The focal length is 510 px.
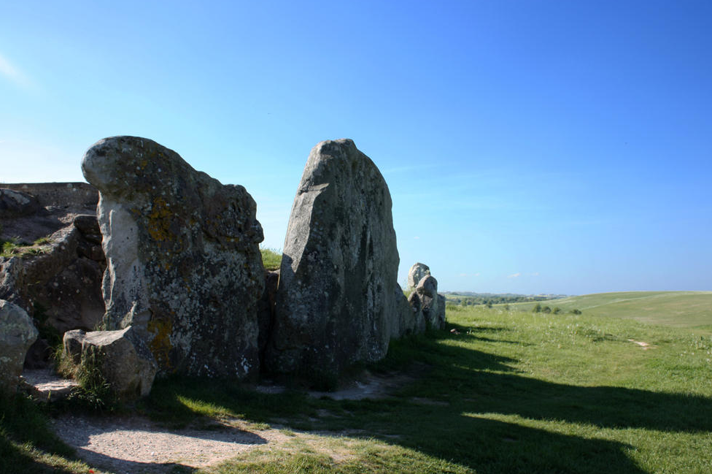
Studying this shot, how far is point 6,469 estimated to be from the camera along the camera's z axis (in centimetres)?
449

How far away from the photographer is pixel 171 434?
21.0ft

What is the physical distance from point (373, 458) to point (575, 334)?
16.1 meters

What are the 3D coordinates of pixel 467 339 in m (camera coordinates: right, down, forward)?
(4.14, 3.80, 18.83)

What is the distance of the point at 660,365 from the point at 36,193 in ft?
63.6

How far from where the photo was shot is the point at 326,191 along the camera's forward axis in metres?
11.6

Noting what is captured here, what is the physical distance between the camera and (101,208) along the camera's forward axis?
28.4 feet

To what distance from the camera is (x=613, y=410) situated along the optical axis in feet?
30.8

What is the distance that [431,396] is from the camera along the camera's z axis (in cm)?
1083

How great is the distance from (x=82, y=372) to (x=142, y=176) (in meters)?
3.47

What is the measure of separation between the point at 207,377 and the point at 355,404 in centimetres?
274

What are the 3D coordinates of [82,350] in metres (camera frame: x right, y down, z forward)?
(-3.79, 1.57, 7.06)

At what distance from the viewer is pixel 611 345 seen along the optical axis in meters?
17.9

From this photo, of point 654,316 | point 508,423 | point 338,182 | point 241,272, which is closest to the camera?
point 508,423

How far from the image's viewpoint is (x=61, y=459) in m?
4.92

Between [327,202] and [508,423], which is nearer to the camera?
[508,423]

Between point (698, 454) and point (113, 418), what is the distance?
8028mm

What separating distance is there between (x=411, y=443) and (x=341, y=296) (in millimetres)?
5065

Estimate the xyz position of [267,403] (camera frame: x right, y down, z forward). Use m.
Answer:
(-1.49, 2.80, 8.57)

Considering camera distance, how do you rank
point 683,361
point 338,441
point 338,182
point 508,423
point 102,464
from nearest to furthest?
1. point 102,464
2. point 338,441
3. point 508,423
4. point 338,182
5. point 683,361

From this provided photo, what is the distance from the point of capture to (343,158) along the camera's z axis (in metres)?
12.4

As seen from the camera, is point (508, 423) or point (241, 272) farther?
point (241, 272)

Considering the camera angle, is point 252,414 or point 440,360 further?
point 440,360
